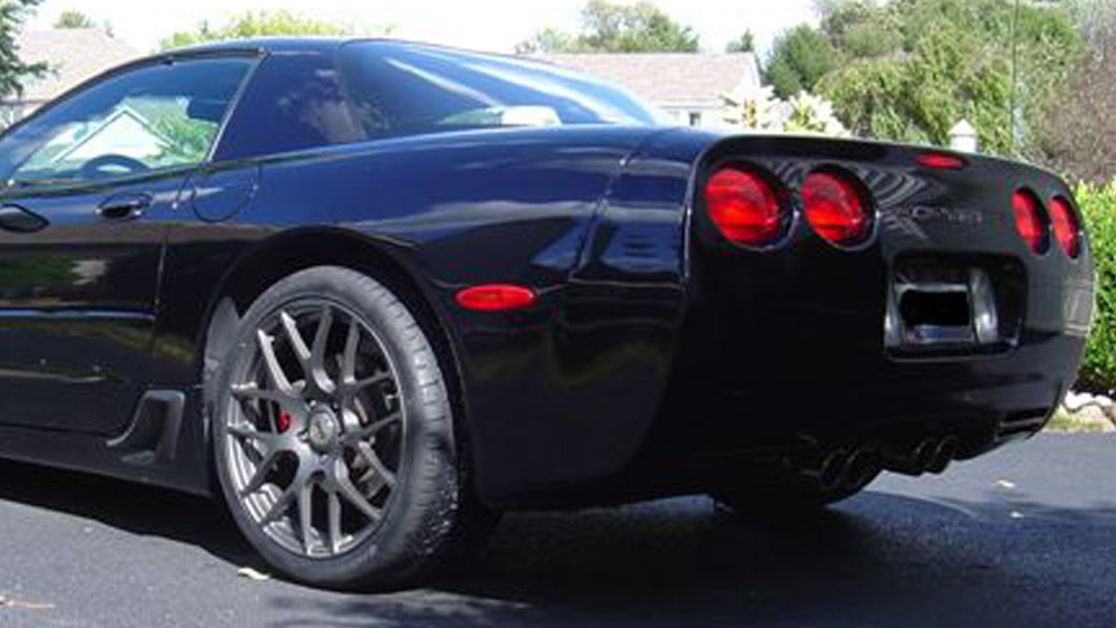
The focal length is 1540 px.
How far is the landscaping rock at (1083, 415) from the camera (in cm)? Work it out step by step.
Endpoints: (1057, 416), (1115, 416)
Physical span ≈ 29.1 cm
Apparent span = 1115 − 1057 = 58 px
Depth = focal length × physical span / apparent span = 1540 × 29.1 / 58 = 772.7 cm
